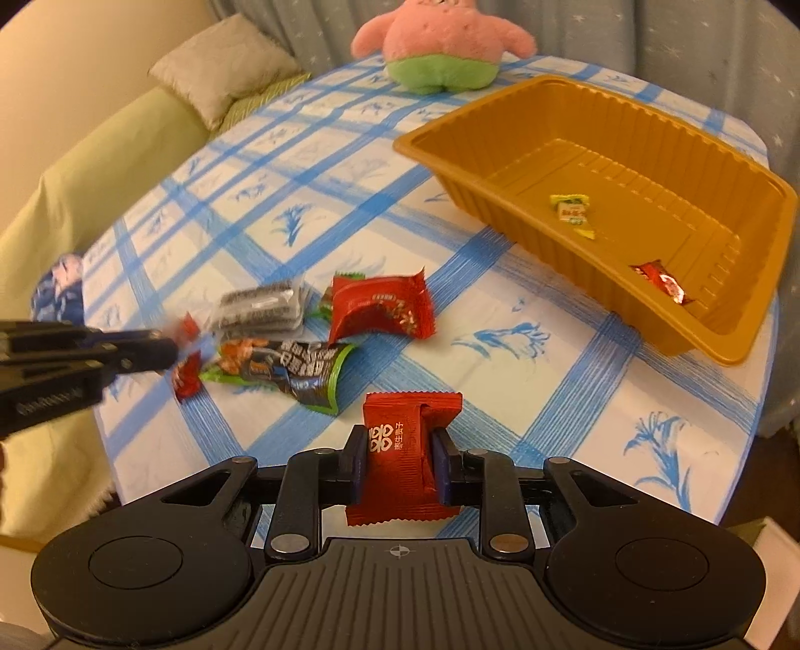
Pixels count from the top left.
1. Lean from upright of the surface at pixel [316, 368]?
roughly 71°
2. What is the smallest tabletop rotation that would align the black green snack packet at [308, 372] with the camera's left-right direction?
roughly 15°
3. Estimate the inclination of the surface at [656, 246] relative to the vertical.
roughly 89°
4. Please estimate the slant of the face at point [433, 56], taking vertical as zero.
roughly 3°
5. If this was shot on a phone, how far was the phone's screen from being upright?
roughly 53°
